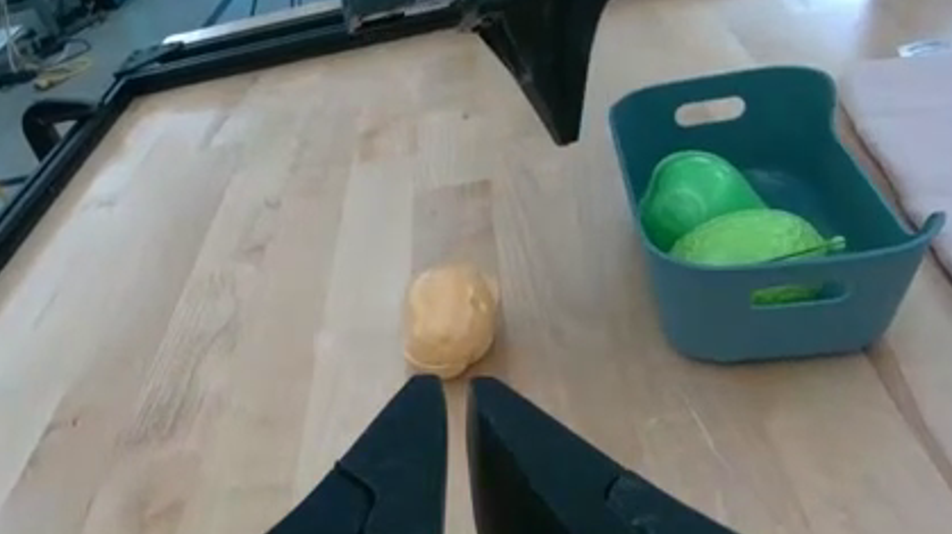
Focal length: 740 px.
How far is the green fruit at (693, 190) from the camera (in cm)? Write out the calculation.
Physical span ≈ 4.5 cm
Edges: (640, 214), (736, 172)
Span in the image = √((736 - 640)² + (214 - 172)²) = 105 px
Depth = focal length · physical span / span in the image = 740 · 4.5 / 105 = 31.7 cm
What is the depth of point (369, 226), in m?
0.451
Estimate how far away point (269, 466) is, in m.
0.318
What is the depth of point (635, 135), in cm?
37.6
